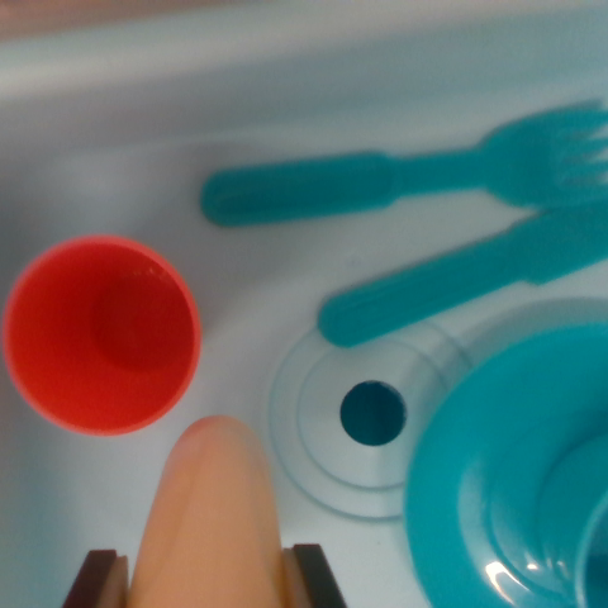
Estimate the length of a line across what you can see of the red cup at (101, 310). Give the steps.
True size: about 4.0 cm
Endpoints: (101, 236), (101, 435)
Size in pixels = 435 - 236 = 199 px
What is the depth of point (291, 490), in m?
0.215
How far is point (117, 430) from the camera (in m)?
0.158
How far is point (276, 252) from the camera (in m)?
0.209
